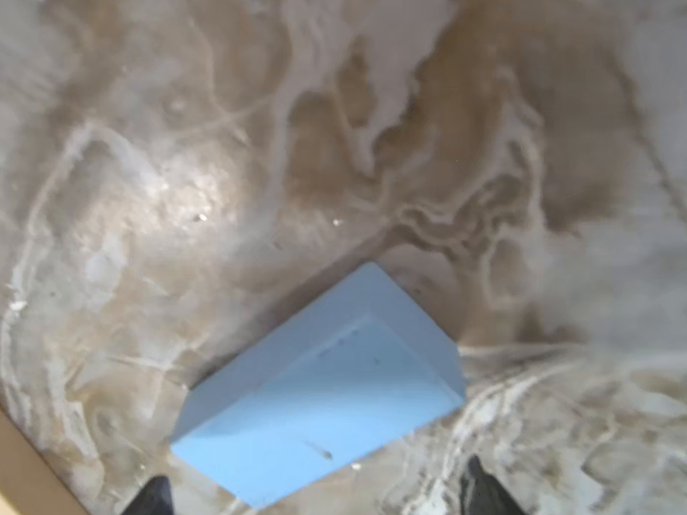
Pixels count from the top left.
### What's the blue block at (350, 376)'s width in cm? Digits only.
3.1

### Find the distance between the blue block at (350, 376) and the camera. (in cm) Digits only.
9.1

